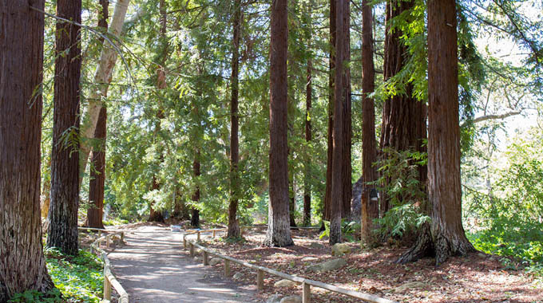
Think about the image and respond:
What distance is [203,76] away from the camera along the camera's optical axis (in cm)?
1659

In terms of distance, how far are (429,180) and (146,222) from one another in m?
22.2

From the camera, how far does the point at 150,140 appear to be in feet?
67.8

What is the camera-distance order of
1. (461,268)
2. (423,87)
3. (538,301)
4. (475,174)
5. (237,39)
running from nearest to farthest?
(538,301)
(461,268)
(423,87)
(475,174)
(237,39)

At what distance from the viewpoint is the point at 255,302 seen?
7590 mm

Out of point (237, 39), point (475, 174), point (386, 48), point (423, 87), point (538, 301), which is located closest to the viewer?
point (538, 301)

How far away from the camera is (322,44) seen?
17016mm

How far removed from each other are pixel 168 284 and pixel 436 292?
569 cm

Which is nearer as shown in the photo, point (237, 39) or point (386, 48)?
point (386, 48)

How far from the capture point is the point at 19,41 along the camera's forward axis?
20.8 feet

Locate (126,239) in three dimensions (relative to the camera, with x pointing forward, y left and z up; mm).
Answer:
(18781, 6387, -3888)

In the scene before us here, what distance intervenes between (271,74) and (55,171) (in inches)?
271

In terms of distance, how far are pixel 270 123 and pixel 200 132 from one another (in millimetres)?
7187

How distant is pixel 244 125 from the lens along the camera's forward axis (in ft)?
58.6

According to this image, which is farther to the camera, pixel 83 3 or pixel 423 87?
pixel 83 3

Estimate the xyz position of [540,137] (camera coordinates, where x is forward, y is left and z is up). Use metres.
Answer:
(19.00, -11.98, 0.62)

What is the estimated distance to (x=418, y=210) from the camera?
8008mm

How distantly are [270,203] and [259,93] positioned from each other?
5.28 meters

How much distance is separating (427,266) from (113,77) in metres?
23.7

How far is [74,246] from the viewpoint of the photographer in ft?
34.1

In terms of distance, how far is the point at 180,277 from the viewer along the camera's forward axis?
1041 cm

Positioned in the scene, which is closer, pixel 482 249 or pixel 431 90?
pixel 431 90

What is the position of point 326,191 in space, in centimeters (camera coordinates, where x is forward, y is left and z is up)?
(1825, -238, -173)
